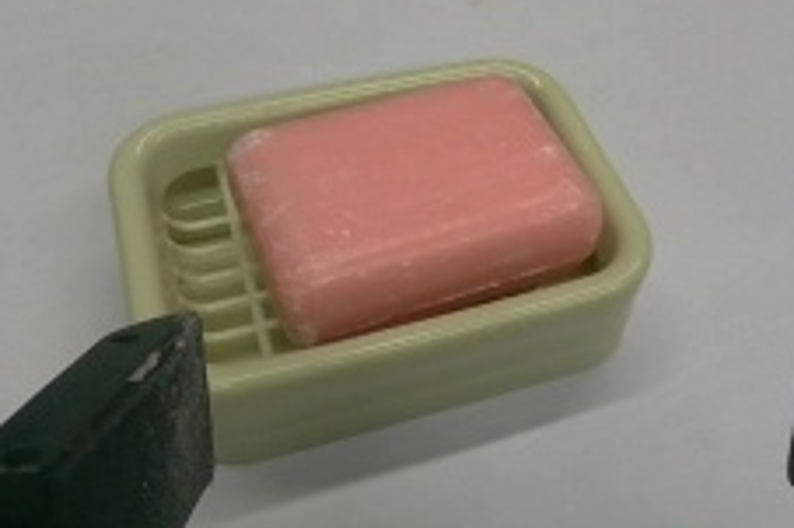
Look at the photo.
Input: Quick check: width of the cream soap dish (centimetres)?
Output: The width of the cream soap dish is 12.1 cm.
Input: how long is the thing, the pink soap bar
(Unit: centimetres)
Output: Measured along its longest side, the pink soap bar is about 7.5 cm.
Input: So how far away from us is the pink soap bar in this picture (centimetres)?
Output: The distance from the camera to the pink soap bar is 16.8 cm.
